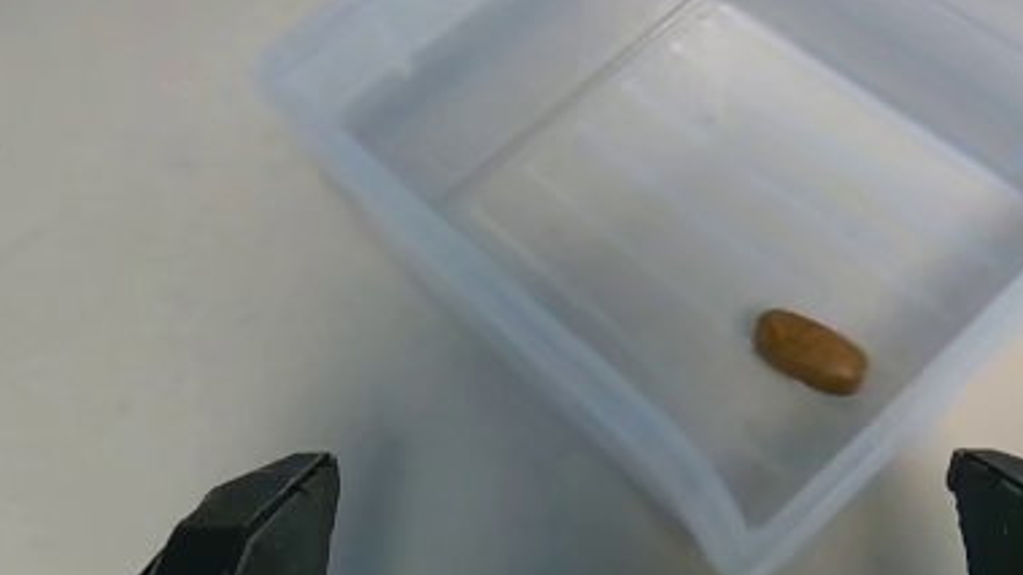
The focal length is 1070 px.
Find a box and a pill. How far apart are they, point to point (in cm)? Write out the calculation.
Box: pixel (524, 79), depth ≈ 21.8 cm
Pill: pixel (813, 354), depth ≈ 17.3 cm
Difference across the image ≈ 7.7 cm
Depth difference = 21.8 - 17.3 = 4.5 cm
Distance = √(difference across the image² + depth difference²) = √(7.7² + 4.5²) = 8.9 cm
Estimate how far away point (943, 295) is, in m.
0.182
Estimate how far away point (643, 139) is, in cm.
20.8
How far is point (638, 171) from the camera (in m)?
0.204
